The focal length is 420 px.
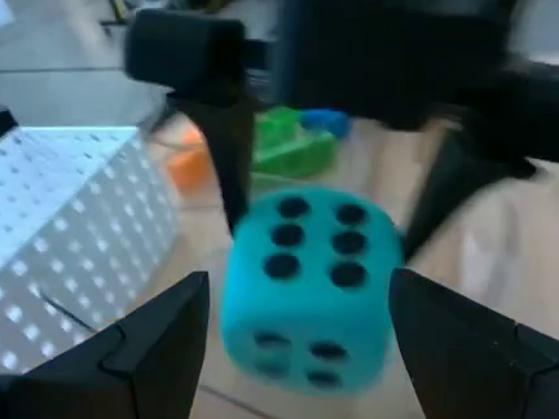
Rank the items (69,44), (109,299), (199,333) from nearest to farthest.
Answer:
(199,333) < (109,299) < (69,44)

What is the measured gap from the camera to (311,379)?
19.8 centimetres

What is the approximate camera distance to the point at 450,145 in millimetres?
183

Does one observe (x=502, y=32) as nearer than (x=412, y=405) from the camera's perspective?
Yes

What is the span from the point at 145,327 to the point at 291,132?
1.403 feet

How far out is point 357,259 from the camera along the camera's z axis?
7.25 inches

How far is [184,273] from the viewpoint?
0.38m

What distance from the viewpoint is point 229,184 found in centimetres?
19.7

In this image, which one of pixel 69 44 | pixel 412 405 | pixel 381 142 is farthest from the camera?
pixel 69 44

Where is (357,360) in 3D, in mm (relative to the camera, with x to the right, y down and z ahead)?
(34, 65, 182)

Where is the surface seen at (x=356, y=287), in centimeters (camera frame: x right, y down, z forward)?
(3.2, 3.2, 17.5)

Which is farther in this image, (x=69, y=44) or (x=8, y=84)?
(x=69, y=44)

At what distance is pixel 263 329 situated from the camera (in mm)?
176

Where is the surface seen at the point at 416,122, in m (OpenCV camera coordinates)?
(0.036, -0.023, 0.112)

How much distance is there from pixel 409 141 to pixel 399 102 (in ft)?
1.28

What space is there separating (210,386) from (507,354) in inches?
10.39

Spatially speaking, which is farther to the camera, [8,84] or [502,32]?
[8,84]

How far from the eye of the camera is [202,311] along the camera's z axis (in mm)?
94

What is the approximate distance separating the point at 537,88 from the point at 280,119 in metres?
0.37

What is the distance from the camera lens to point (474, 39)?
0.319ft

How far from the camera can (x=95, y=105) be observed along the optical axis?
3.15 meters

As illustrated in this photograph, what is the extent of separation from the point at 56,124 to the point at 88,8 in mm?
2909

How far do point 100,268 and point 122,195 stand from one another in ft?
0.20
